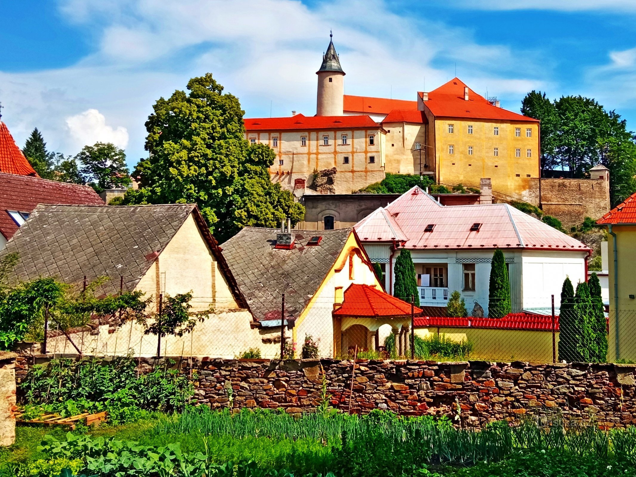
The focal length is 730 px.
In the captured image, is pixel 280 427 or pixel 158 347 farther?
pixel 158 347

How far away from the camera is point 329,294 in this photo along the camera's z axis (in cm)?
2047

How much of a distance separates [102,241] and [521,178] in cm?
6768

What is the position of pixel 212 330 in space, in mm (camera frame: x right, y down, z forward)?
(-2277, 1984, 15627)

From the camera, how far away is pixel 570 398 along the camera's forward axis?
11.3 meters

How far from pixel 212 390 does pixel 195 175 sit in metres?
23.7

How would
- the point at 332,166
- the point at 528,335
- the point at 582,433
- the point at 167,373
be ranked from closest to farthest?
1. the point at 582,433
2. the point at 167,373
3. the point at 528,335
4. the point at 332,166

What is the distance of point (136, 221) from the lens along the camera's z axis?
16.2 m

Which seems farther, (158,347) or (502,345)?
(502,345)

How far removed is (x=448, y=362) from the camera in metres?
11.6

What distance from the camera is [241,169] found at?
36790 mm

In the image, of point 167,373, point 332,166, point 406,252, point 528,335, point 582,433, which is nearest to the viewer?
point 582,433

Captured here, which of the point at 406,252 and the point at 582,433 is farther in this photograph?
the point at 406,252

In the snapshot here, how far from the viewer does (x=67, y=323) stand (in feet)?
41.9

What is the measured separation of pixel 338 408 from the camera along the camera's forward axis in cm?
1170

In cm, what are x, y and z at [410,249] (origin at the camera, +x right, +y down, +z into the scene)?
(458, 56, 3609)

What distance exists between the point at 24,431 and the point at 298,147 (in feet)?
223

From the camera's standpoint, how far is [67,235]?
16.2m

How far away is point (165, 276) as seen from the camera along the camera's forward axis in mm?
15286

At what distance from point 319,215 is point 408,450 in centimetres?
4992

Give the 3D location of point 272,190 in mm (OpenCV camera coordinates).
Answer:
(-2401, -2519, 38143)

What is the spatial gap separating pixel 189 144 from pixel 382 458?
29.1 metres

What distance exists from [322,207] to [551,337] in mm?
38764
